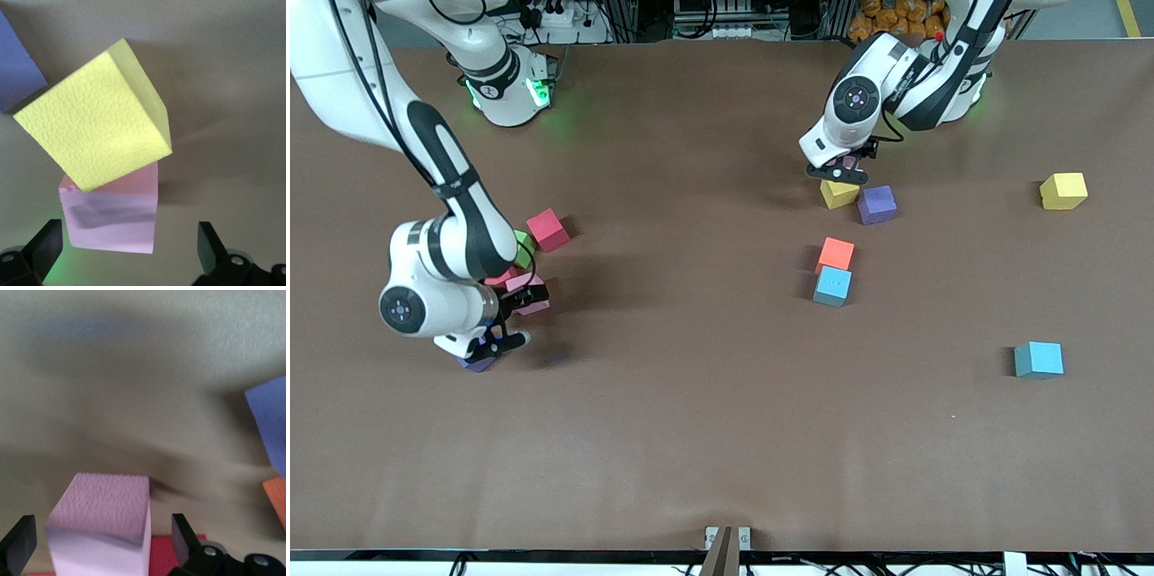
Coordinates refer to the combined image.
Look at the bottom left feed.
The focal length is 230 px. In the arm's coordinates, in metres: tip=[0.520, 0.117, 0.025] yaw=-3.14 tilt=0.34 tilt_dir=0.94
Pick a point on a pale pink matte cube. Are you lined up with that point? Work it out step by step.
Pale pink matte cube: pixel (100, 534)
Spot straight below the gripper: (104, 517)
Error right in the image ≈ 0.007 m
Error up in the image ≈ 0.019 m (as if seen from straight overhead; perspective puts the point's pixel below the landing spot)
Image right, in the arm's axes = (cos(yaw), sin(yaw)) = (cos(-3.14), sin(-3.14)) = (-1.000, -0.002)
Image up, in the arm's axes = (-sin(yaw), cos(yaw)) = (0.002, -1.000)
Move = error right × image right + error up × image up = 0.007 × (-1.000, -0.002) + 0.019 × (0.002, -1.000) = (-0.007, -0.019) m
Goal = tip + move = (0.520, 0.117) + (-0.007, -0.019) = (0.513, 0.098) m
Distance to move = √((-0.007)² + (-0.019)²) = 0.02025 m
Lined up (within 0.02 m)? 0.02025 ≥ 0.02, so no
